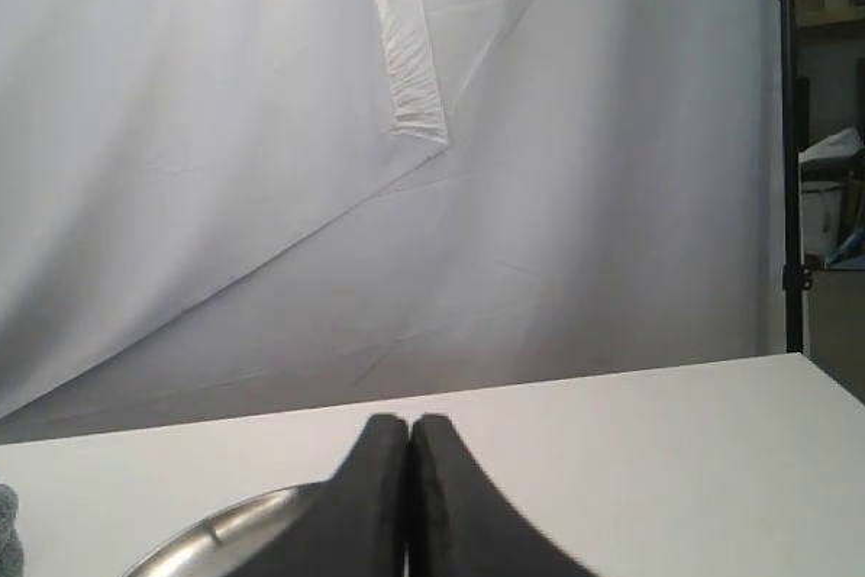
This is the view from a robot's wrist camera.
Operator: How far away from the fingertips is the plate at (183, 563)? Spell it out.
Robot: Four hundred thirty-one millimetres
